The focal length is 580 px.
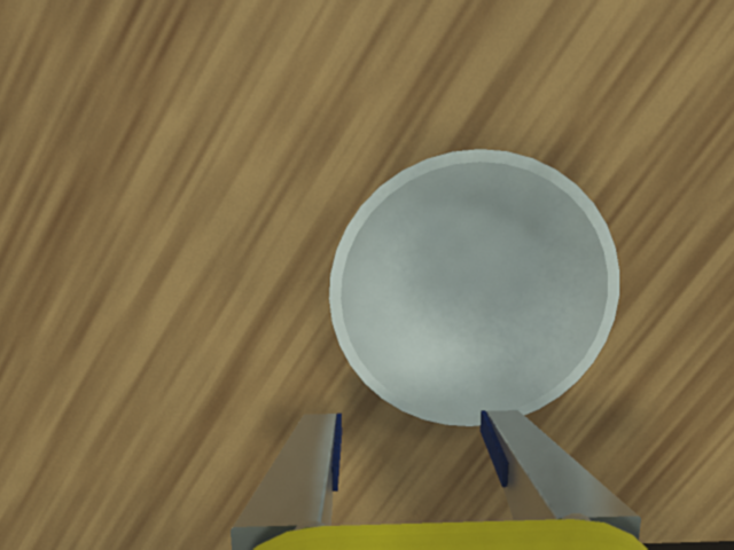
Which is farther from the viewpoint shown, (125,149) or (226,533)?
(226,533)

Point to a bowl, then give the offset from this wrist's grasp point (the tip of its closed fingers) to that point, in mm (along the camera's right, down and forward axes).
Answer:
[474, 287], offset (22, -29, 41)

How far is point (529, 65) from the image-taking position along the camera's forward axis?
154 millimetres

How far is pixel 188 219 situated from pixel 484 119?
88mm

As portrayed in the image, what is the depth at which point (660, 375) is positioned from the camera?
178 millimetres

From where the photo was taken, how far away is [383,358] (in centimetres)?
16.3

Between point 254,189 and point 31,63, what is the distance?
66mm

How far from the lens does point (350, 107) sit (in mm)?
158

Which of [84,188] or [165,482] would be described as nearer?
[84,188]

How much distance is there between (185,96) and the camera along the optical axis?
0.159 metres

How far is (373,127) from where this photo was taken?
6.27 inches

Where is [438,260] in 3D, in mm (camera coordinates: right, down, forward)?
(21, -4, 165)

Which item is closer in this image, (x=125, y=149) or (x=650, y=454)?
(x=125, y=149)

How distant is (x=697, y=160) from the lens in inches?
6.27

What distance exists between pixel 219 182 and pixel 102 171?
0.107ft

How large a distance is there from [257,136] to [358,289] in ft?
0.166

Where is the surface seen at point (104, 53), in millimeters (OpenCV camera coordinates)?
(-69, -59, 156)

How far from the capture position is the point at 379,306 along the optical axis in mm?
166
